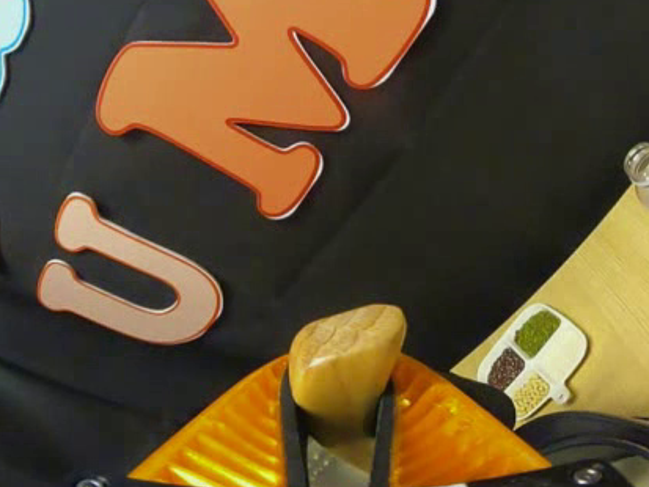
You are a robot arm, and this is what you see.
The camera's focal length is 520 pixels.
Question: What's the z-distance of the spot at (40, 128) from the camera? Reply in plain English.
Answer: The spot at (40, 128) sits 23.5 in from the camera.

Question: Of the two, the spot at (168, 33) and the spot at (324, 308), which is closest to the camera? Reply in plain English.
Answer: For the spot at (168, 33) versus the spot at (324, 308), closer to the camera is the spot at (168, 33).

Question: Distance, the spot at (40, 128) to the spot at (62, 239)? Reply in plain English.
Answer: The direct distance between the spot at (40, 128) and the spot at (62, 239) works out to 7.9 in.

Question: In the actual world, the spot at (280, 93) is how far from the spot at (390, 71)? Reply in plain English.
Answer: The straight-line distance between the spot at (280, 93) and the spot at (390, 71) is 5.1 in.

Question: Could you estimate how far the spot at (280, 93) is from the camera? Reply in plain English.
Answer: Measured from the camera, the spot at (280, 93) is 22.0 in away.

